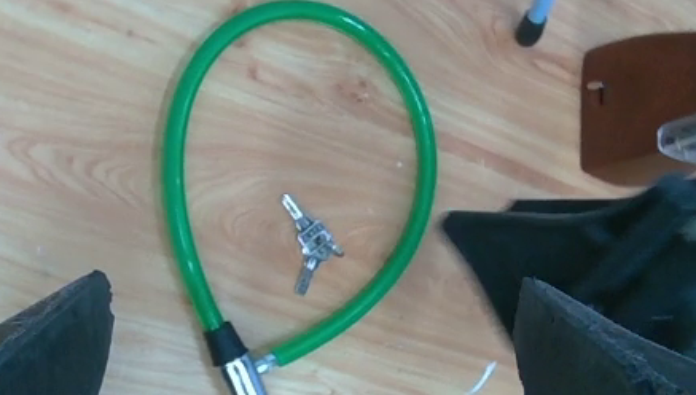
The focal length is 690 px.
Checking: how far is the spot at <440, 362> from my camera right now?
~46.8 centimeters
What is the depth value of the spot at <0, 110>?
~35.1 centimeters
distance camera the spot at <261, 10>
~42.4 centimeters
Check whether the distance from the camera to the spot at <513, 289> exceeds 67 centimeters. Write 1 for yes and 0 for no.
0
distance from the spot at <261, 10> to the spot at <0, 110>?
~16.2 centimeters
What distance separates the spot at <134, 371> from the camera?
~36.9 centimeters
